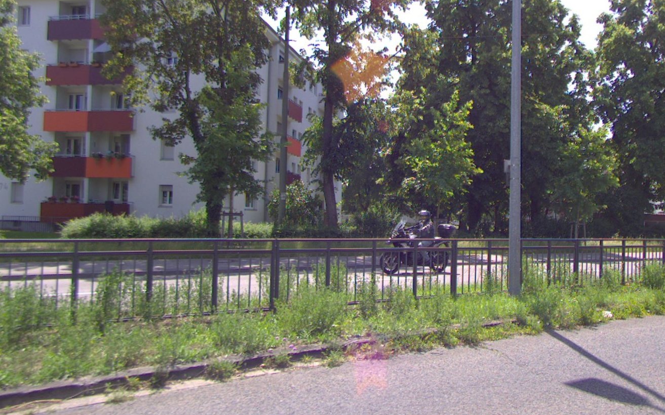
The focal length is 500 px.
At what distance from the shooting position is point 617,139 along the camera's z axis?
34514 millimetres

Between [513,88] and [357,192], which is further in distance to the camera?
[357,192]

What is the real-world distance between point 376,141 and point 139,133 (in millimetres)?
14991

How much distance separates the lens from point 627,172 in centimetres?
3236

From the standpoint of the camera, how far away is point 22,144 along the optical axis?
1974cm

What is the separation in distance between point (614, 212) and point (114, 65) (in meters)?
28.4

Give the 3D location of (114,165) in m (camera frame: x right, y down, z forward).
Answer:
(-12.63, -2.38, 30.71)

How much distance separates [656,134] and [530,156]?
1068 centimetres

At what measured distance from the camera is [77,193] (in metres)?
32.6

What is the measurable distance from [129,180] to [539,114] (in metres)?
24.4

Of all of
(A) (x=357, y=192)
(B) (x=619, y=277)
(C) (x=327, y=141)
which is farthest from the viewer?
(A) (x=357, y=192)

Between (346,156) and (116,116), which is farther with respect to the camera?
(116,116)

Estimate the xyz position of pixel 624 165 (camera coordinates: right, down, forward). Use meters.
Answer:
(20.07, -2.75, 32.40)

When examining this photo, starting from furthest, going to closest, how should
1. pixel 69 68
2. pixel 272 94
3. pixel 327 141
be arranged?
pixel 272 94
pixel 69 68
pixel 327 141

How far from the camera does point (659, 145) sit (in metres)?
28.0

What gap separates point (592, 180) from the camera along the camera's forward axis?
22274mm

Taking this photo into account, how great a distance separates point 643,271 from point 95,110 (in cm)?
3038

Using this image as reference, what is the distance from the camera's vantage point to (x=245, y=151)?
1731 centimetres

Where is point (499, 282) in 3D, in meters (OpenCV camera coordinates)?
(2.93, 1.26, 8.48)

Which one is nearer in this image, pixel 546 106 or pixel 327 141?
pixel 327 141

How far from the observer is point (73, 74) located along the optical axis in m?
31.5

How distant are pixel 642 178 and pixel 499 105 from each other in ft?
44.7

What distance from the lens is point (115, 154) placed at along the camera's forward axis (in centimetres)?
3061
